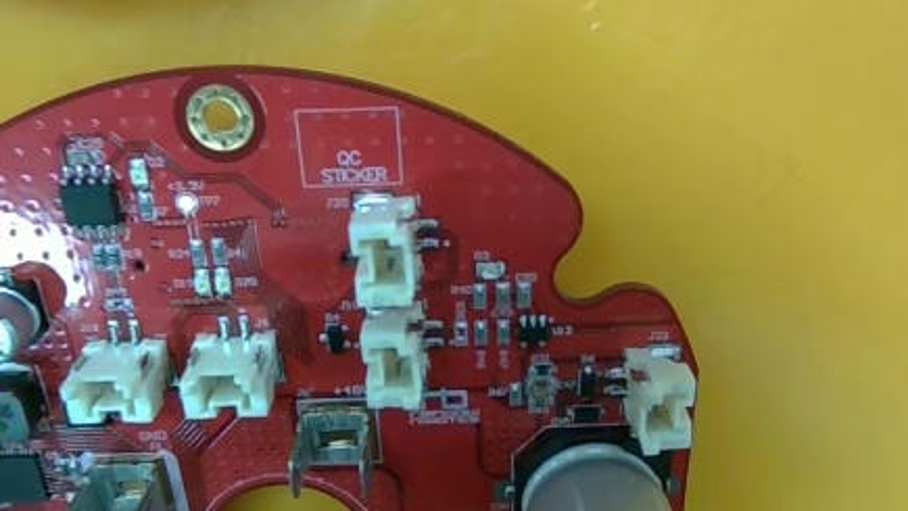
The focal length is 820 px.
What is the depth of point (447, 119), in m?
0.074
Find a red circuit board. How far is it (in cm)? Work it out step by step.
Pixel: (282, 213)
Edges: (46, 409), (623, 409)
Span in pixels = 623 − 46 = 577 px
Physical span ≈ 5.9 cm
Depth = focal length × physical span ÷ span in pixels = 820 × 5.9 ÷ 577 = 8.4 cm
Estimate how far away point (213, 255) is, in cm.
7.8
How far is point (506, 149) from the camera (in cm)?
7.5
